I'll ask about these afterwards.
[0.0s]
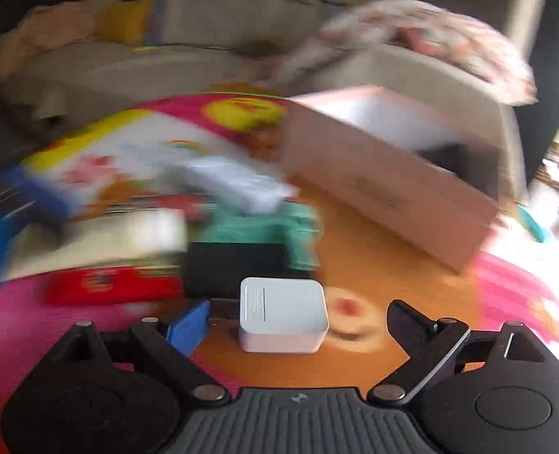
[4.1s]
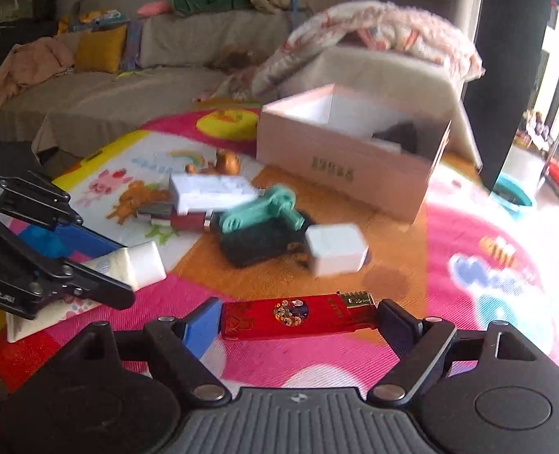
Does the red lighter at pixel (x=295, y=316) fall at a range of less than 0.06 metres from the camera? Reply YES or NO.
NO

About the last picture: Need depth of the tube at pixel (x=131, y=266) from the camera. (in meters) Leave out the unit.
0.167

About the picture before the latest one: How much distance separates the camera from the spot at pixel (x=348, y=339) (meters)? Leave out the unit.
0.160

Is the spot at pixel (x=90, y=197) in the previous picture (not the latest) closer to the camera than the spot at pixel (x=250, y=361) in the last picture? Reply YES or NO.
NO

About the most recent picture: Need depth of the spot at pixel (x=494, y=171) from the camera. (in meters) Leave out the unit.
0.934

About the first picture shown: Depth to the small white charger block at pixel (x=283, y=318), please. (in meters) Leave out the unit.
0.117

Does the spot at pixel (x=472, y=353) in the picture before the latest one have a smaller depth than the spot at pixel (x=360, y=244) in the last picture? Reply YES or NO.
YES

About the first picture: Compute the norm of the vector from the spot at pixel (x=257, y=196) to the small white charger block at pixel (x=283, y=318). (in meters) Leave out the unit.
0.108

